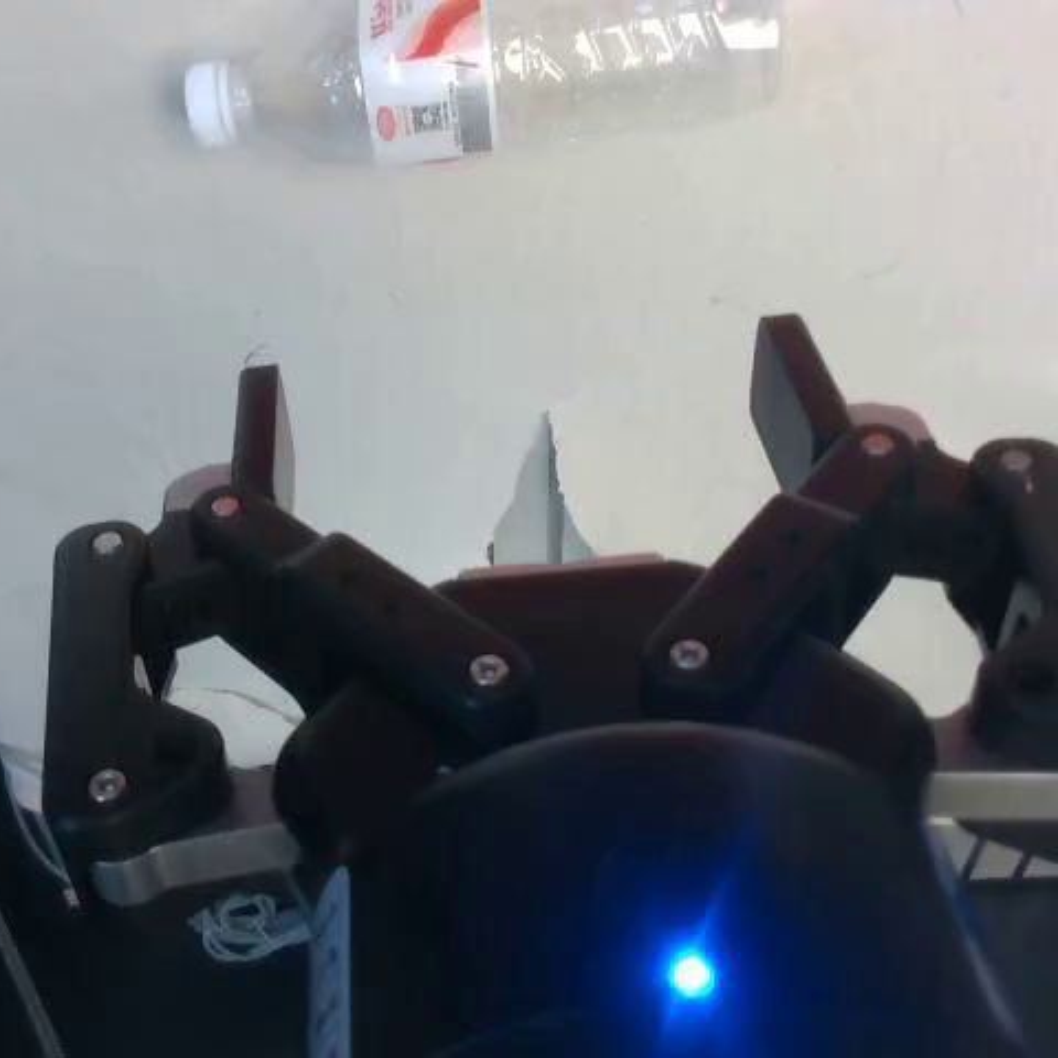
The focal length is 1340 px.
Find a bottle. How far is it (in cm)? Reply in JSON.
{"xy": [393, 82], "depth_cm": 49.8}
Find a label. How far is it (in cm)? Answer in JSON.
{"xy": [424, 49], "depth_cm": 49.3}
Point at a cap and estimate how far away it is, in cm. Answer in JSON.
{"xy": [208, 78], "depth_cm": 52.4}
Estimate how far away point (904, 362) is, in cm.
66.8
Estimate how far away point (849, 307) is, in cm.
64.4
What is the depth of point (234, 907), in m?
1.061
